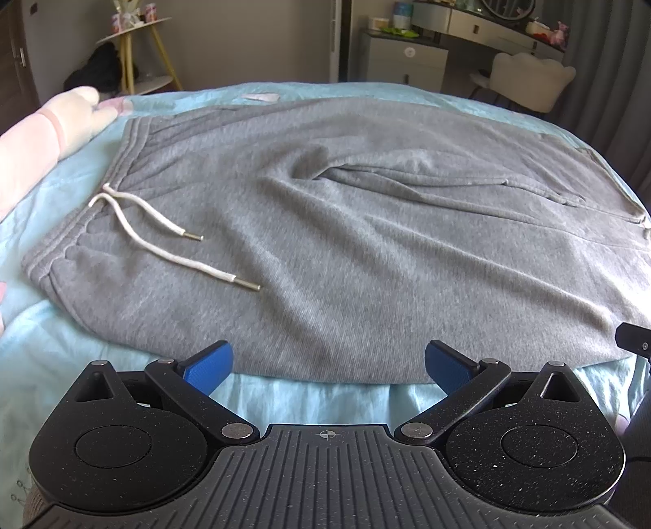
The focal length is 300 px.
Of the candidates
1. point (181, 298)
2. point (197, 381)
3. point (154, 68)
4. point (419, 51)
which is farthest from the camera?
point (154, 68)

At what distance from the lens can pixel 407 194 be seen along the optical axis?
30.5cm

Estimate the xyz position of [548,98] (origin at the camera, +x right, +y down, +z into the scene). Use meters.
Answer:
(1.093, -0.838, 1.026)

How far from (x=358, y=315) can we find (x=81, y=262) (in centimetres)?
27.3

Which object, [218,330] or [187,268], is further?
[187,268]

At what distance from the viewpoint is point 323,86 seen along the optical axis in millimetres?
544

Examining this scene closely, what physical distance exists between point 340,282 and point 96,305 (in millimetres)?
213

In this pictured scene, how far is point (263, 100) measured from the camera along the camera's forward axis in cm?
48.2

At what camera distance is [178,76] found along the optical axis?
1503 mm

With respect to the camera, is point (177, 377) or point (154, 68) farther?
point (154, 68)

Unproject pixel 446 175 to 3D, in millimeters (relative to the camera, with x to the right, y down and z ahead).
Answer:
(139, -108, 324)

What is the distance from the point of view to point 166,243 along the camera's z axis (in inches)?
10.02

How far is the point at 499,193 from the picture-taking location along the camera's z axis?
326 mm

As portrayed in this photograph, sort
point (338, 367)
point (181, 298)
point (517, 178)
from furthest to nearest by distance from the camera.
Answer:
point (517, 178), point (181, 298), point (338, 367)

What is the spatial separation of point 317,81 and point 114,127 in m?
1.479

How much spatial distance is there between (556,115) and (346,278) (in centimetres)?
182.4

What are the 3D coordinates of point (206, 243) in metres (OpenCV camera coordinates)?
(-0.107, -0.022, 0.258)

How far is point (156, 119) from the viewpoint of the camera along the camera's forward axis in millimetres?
380

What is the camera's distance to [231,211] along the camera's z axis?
28.3cm

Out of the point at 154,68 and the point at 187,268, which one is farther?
the point at 154,68

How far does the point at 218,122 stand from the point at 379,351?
0.385 meters

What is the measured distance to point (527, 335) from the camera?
0.700 feet

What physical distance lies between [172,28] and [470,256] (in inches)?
81.46
